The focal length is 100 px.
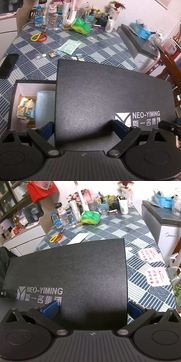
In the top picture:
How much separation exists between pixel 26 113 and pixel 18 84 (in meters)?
0.091

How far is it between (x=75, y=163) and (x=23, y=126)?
0.321 m

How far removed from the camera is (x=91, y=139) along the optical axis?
13.4cm

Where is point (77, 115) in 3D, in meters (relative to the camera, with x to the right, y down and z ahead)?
(-0.018, 0.034, 0.140)

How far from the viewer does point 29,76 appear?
15.72 inches

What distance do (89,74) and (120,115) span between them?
8.3 cm

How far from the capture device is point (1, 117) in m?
0.272

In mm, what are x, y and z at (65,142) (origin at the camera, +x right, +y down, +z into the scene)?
(-32, 69, 122)

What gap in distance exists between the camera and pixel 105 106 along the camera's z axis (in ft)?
0.516

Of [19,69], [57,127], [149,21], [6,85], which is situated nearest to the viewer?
[57,127]

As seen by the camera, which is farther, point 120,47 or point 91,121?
point 120,47

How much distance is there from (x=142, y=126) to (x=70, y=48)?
538 mm

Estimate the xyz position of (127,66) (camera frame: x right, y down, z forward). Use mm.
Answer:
(249, -164, 655)

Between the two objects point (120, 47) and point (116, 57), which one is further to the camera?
point (120, 47)

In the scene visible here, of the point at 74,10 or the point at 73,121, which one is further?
the point at 74,10

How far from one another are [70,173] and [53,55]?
532 mm

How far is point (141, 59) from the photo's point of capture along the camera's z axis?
0.894m

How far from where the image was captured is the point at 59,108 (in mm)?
136

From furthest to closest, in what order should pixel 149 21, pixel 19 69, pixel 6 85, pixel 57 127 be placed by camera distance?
pixel 149 21 > pixel 19 69 > pixel 6 85 > pixel 57 127

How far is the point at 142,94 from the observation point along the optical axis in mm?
189

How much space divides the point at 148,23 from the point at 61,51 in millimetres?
1268

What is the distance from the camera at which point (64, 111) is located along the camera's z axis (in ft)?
0.447

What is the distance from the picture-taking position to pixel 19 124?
25.7cm
